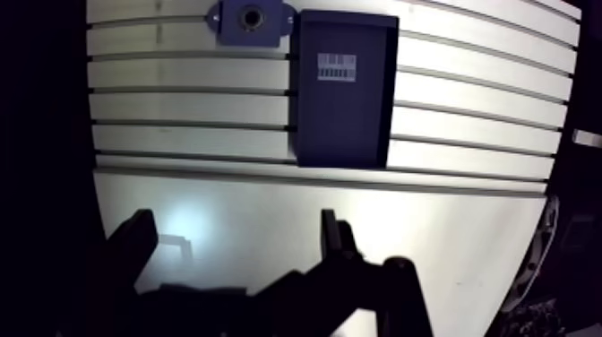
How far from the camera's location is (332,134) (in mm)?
474

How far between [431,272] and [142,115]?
548 mm

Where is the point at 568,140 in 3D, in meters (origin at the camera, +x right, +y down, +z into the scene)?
(1.518, -0.210, 1.473)

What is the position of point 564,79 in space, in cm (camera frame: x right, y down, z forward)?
(45.9, -16.9, 43.9)

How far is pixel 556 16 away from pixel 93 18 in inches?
28.62

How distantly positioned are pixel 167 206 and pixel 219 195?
0.09m

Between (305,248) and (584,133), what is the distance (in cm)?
191.0

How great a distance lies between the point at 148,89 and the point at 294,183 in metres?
0.26

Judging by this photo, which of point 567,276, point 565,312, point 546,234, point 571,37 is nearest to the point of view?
point 571,37

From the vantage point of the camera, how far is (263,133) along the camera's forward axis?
1.573 feet

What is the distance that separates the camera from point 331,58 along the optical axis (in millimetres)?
432

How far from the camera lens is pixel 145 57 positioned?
433 mm

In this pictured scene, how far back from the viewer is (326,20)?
390mm

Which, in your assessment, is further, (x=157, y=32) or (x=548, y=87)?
(x=548, y=87)

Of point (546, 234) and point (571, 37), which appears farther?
point (546, 234)

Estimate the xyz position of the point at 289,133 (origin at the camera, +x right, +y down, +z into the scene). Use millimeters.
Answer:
(-11, -63, 480)

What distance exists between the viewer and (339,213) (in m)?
0.52

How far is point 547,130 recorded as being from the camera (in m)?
0.48

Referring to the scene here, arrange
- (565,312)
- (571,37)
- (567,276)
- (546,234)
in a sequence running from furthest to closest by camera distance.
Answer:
(565,312) → (567,276) → (546,234) → (571,37)

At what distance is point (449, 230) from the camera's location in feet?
1.76

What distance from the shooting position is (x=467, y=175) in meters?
0.51

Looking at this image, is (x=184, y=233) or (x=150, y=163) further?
(x=184, y=233)

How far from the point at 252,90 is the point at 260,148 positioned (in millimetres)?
84
